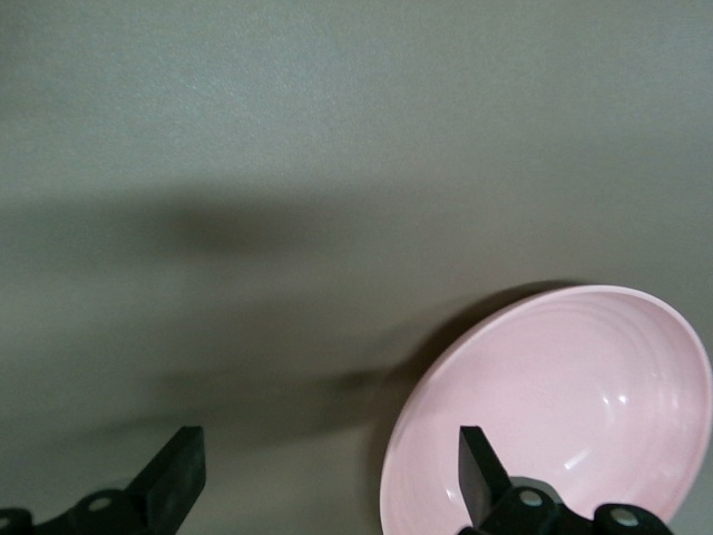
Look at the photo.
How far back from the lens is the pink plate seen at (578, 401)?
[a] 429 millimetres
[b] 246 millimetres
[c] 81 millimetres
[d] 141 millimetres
[b] 246 millimetres
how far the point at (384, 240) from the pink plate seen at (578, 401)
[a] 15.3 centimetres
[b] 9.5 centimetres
[a] 15.3 centimetres
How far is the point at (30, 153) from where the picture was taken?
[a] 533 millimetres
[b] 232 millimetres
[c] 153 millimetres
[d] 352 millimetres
[c] 153 millimetres
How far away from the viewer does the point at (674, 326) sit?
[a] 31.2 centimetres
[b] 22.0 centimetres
[b] 22.0 centimetres
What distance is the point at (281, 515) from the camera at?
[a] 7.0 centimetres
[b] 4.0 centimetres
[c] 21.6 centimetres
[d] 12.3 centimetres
[c] 21.6 centimetres
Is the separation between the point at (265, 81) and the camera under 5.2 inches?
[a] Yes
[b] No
[b] No
